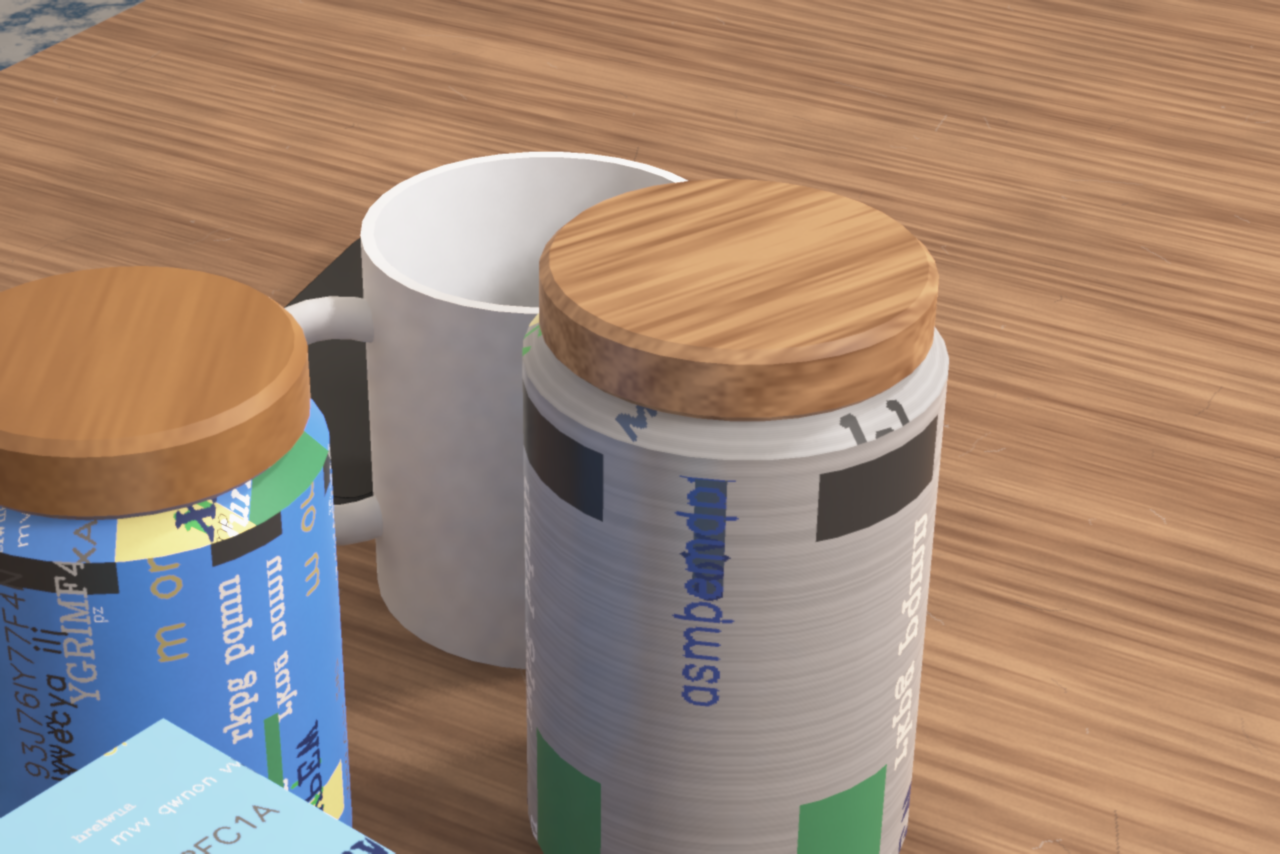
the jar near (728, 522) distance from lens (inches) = 17.7
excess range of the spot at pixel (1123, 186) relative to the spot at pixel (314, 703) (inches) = 15.8
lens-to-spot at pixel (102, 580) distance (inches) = 15.4
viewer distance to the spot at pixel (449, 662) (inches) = 23.1
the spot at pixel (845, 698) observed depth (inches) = 18.8
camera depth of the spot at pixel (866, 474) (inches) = 17.8
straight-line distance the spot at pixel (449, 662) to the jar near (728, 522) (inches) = 6.2
